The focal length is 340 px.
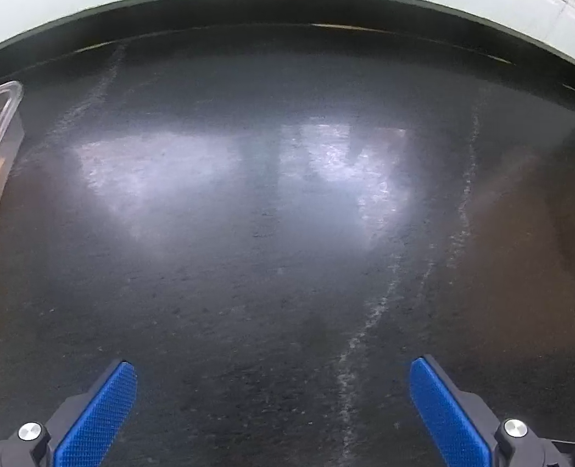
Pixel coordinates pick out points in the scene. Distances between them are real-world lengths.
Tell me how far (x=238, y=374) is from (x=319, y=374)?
42 millimetres

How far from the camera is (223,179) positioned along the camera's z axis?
0.20 m

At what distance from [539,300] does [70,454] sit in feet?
0.88

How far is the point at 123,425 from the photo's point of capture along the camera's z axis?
14.0 centimetres

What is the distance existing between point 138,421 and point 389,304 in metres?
0.15

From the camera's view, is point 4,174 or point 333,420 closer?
point 333,420

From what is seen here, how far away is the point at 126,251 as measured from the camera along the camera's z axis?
0.18m

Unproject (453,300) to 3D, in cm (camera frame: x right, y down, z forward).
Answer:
(10.0, 3.8, 18.2)

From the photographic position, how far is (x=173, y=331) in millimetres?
164

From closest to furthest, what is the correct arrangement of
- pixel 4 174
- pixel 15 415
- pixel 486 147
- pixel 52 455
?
pixel 52 455 → pixel 15 415 → pixel 4 174 → pixel 486 147

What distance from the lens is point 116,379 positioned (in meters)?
0.09

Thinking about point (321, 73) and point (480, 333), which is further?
point (321, 73)

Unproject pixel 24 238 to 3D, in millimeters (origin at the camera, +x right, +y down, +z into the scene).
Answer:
(-177, -1, 179)

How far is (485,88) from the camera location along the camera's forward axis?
0.904ft

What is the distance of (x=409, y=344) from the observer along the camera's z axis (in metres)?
0.17

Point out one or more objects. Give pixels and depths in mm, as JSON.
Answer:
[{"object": "glossy black desk", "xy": [268, 249], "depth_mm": 187}]

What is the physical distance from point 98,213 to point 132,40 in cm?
20.0

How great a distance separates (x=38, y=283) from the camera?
0.548 ft
